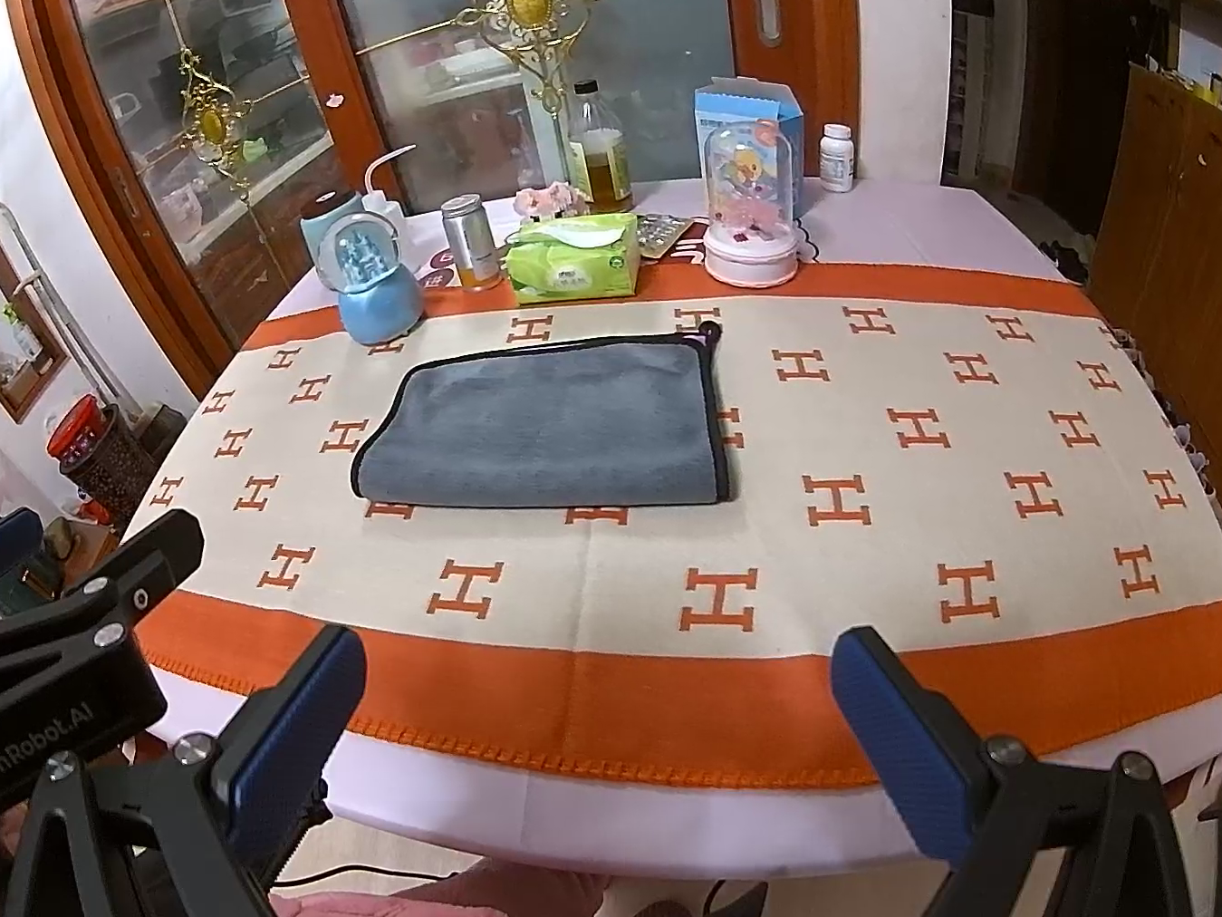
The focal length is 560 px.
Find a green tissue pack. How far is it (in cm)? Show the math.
Pixel: (562, 259)
Endpoints: (504, 265), (639, 252)
Size in the image = √((639 − 504)² + (265 − 252)²) = 136 px
Real size ≈ 14.6 cm
Depth = focal length × real size ÷ size in the image = 560 × 14.6 ÷ 136 = 60.1 cm
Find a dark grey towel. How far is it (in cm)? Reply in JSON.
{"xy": [593, 422], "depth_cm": 44.7}
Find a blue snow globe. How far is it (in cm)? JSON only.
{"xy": [381, 300], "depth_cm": 57.1}
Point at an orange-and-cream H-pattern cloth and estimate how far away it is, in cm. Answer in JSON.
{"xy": [956, 468], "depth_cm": 37.3}
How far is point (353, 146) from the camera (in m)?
0.796
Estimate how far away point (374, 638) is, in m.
0.363
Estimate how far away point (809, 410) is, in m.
0.438
